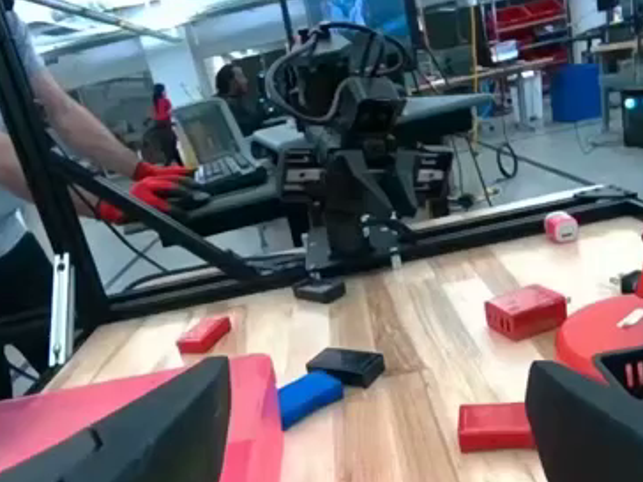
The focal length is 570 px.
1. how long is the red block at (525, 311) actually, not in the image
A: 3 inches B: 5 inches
A: 3 inches
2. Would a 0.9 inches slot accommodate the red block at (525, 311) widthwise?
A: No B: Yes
A: No
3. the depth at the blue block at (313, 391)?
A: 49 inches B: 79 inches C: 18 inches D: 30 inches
C: 18 inches
